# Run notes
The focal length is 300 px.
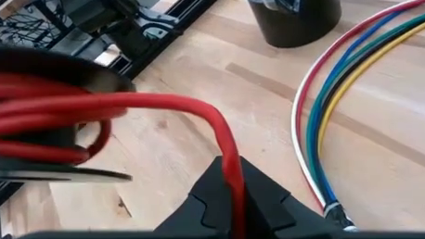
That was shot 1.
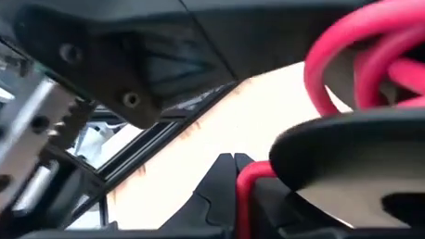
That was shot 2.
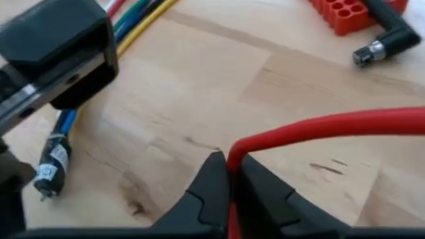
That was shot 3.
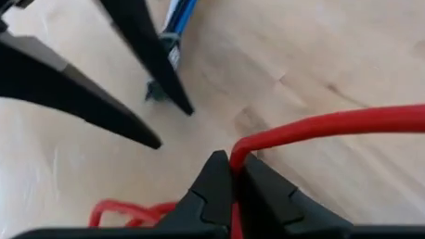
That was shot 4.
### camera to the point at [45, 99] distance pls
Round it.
approximately 11 centimetres

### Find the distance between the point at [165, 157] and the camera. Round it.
approximately 15 centimetres

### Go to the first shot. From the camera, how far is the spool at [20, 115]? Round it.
approximately 10 centimetres

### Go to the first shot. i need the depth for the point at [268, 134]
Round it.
approximately 33 centimetres

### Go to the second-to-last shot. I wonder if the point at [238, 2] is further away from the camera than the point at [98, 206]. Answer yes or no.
yes

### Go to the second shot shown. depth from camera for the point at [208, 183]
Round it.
approximately 8 centimetres

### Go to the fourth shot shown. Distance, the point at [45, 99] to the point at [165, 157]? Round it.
approximately 6 centimetres

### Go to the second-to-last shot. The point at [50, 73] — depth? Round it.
approximately 10 centimetres

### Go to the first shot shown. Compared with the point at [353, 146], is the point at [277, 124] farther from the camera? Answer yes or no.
yes

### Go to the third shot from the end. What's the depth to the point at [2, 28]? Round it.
approximately 7 centimetres

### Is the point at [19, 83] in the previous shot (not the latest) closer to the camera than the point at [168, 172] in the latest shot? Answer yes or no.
yes

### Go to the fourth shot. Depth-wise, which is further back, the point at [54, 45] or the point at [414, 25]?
the point at [54, 45]

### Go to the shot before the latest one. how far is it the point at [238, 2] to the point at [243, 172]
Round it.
approximately 18 centimetres

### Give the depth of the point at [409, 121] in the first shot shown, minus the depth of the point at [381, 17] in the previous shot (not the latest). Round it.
9 centimetres

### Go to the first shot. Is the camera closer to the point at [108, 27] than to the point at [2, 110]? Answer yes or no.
no

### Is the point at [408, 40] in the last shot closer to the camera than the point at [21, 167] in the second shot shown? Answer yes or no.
no

